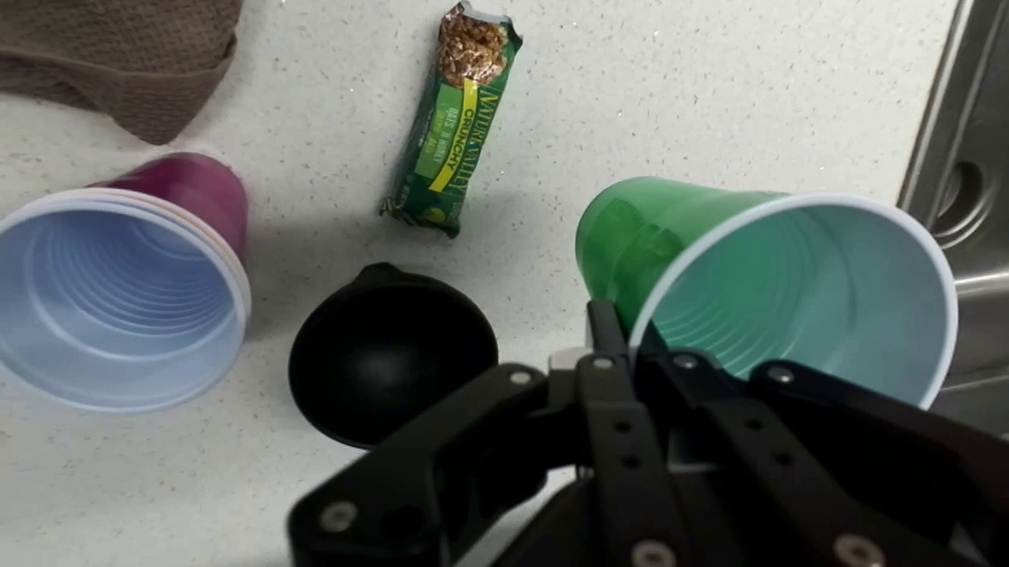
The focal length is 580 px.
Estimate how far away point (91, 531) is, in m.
0.428
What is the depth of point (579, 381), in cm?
12.3
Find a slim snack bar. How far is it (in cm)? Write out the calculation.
Location: (452, 125)
Opposite edges: (418, 106), (489, 130)
Size in the image = √((489 - 418)² + (130 - 106)²) = 75 px
Real size ≈ 4.2 cm
Depth = focal length × real size / size in the image = 580 × 4.2 / 75 = 32.5 cm
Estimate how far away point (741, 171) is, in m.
0.410
